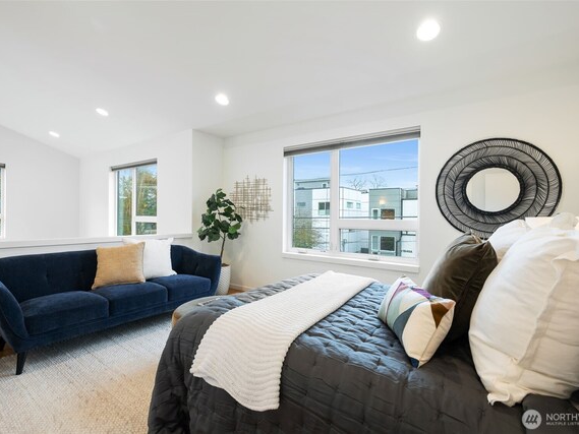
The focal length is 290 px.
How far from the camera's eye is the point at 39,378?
1.98m

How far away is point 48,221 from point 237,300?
592cm

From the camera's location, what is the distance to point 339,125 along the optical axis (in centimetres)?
350

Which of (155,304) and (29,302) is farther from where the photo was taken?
(155,304)

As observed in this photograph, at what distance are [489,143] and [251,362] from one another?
8.92 feet

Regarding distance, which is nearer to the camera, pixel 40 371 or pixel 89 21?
pixel 40 371

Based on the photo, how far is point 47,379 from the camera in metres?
1.97

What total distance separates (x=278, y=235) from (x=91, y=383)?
99.3 inches

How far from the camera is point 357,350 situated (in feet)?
3.64

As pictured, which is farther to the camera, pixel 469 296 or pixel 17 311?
pixel 17 311

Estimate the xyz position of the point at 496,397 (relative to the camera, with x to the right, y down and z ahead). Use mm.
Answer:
(576, 505, 812)

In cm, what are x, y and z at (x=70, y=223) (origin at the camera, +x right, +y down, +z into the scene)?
(-447, 13, 598)

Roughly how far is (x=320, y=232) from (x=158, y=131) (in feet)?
9.44

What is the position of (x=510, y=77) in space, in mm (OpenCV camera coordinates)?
(1901, -1200, 2508)

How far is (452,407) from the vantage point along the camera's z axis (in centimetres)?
84

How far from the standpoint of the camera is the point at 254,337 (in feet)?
3.93

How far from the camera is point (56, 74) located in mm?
3286

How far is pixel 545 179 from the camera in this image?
240cm

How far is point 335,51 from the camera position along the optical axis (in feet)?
7.89

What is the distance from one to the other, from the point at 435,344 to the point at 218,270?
266 cm

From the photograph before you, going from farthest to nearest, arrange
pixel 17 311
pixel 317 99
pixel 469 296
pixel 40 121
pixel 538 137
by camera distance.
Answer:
pixel 40 121, pixel 317 99, pixel 538 137, pixel 17 311, pixel 469 296

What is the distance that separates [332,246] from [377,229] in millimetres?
613

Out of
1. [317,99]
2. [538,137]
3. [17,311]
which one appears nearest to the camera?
[17,311]
